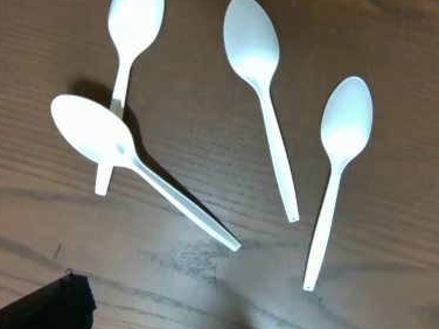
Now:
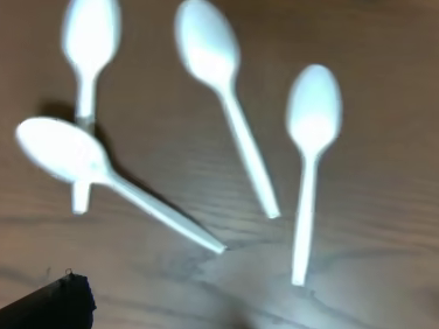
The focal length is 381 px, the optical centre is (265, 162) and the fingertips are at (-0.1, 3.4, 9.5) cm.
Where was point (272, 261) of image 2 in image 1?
[285, 264]
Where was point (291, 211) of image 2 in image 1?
[310, 217]
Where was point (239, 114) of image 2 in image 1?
[273, 116]
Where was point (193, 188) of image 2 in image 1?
[216, 182]
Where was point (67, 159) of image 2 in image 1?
[94, 140]
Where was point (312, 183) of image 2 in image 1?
[336, 193]
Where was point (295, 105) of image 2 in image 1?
[331, 115]
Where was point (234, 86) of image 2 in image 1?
[269, 87]
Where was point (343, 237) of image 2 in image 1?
[357, 247]
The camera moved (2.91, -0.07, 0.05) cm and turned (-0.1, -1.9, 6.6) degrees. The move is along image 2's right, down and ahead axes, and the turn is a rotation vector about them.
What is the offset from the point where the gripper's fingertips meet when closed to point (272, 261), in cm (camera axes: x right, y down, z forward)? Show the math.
Match in image 1: (285, 264)
Lens distortion: small
With the camera's turn undone = (285, 264) rotated by (0.1, 1.9, -6.6) degrees = (309, 260)
Disparity in x = 309 − 272 = 37 px
Pixels from centre = 309 − 265 = 44 px
Depth = (focal length × move right − pixels from centre × move ahead) ÷ disparity = (381 × 2.91 − 44 × 0.05) ÷ 37 = (1108.71 − 2.2) ÷ 37 = 1106.51 ÷ 37 = 29.9 cm
Right of the camera = (x − centre x) × depth ÷ focal length = (272 − 265) × 29.9 ÷ 381 = 0.5 cm
Down from the camera = (y − centre y) × depth ÷ focal length = (261 − 162) × 29.9 ÷ 381 = 7.8 cm
Offset = (right, down, depth) − fingertips = (0.5, 7.8, 29.9) − (-0.1, 3.4, 9.5) = (0.6, 4.4, 20.4) cm
Between the fingers? no
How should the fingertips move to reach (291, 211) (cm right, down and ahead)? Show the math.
Match in image 1: (310, 217)
Lens distortion: small
With the camera's turn undone = (310, 217) rotated by (0.1, 1.9, -6.6) degrees = (329, 210)
Disparity in x = 329 − 291 = 38 px
Pixels from centre = 329 − 265 = 64 px
Depth = (focal length × move right − pixels from centre × move ahead) ÷ disparity = (381 × 2.91 − 64 × 0.05) ÷ 38 = (1108.71 − 3.2) ÷ 38 = 1105.51 ÷ 38 = 29.1 cm
Right of the camera = (x − centre x) × depth ÷ focal length = (291 − 265) × 29.1 ÷ 381 = 2.0 cm
Down from the camera = (y − centre y) × depth ÷ focal length = (211 − 162) × 29.1 ÷ 381 = 3.7 cm
Offset = (right, down, depth) − fingertips = (2.0, 3.7, 29.1) − (-0.1, 3.4, 9.5) = (2.1, 0.3, 19.6) cm
Between the fingers? no
